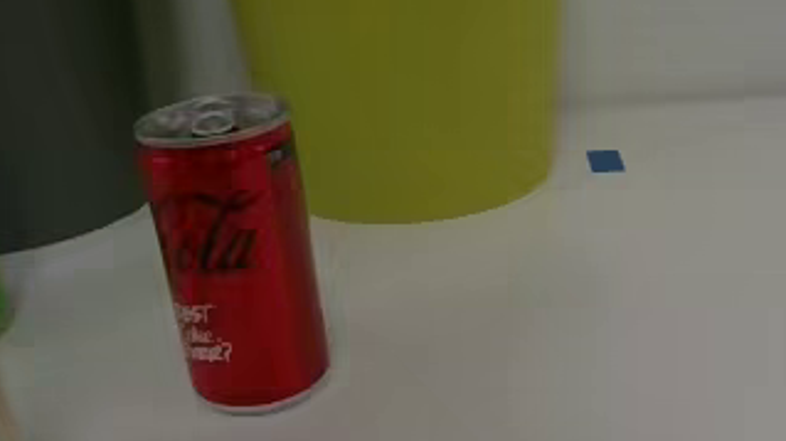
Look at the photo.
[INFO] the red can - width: 4.9 centimetres.
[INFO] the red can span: 11.3 centimetres.
